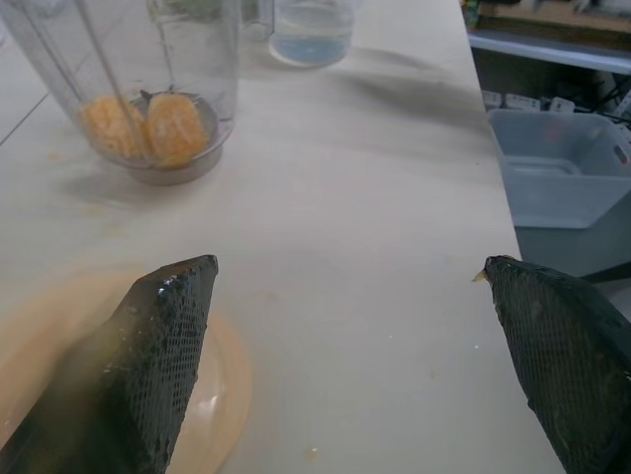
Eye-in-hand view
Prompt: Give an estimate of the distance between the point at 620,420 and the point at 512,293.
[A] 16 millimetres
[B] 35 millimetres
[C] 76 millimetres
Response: [B]

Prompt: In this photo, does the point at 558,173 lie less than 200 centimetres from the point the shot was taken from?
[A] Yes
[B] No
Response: [A]

